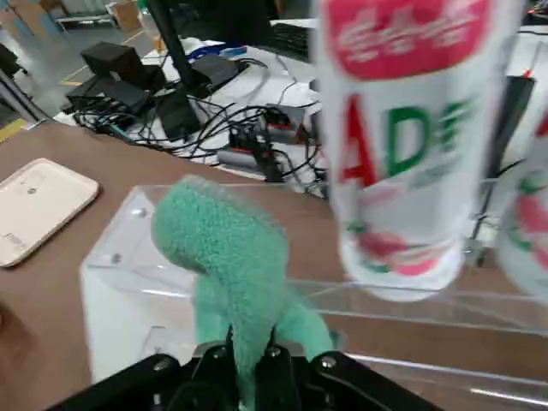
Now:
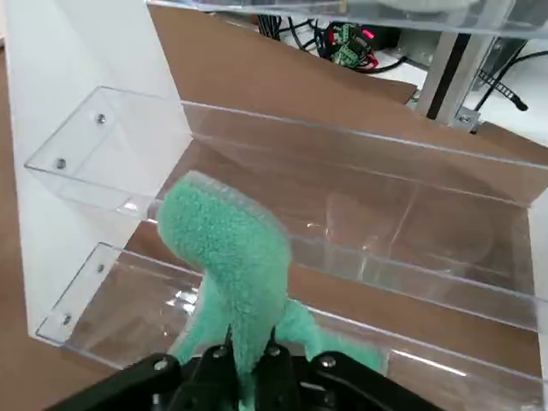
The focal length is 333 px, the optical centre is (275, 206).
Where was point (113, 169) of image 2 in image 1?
hidden
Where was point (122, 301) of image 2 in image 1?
out of view
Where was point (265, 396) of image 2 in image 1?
on the gripper
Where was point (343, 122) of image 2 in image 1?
hidden
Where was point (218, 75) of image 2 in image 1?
hidden
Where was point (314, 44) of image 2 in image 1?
[315, 184]
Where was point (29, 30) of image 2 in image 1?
[105, 324]
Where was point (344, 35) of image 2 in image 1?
hidden
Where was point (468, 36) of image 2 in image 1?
hidden
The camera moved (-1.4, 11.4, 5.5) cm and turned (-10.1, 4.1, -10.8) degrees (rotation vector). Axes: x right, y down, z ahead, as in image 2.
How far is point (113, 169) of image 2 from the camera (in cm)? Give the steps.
Same point in image 1: hidden, so can't triangulate
Estimated depth ≈ 26.3 cm
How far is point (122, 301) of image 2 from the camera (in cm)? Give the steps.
Same point in image 1: out of view, so can't triangulate
Estimated depth ≈ 27.3 cm
